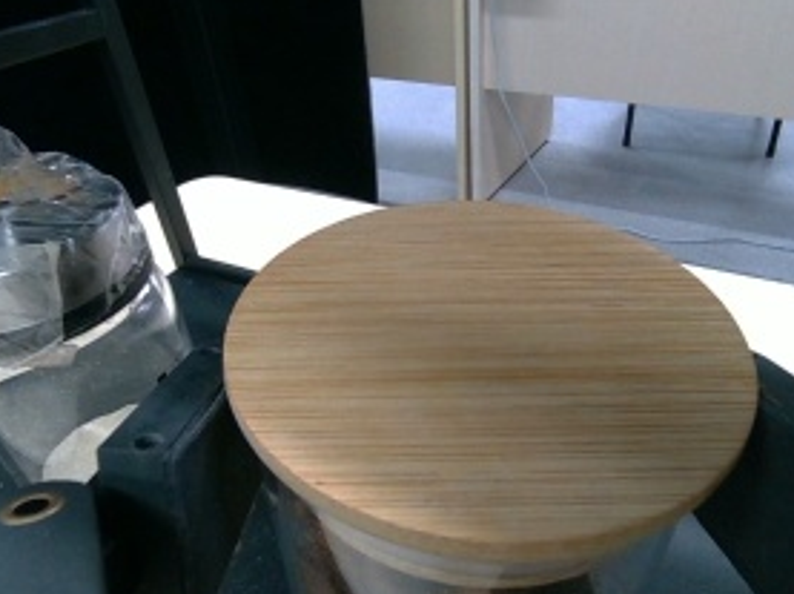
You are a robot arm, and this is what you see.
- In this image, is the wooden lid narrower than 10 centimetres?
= Yep.
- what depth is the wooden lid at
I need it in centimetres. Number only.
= 6.4
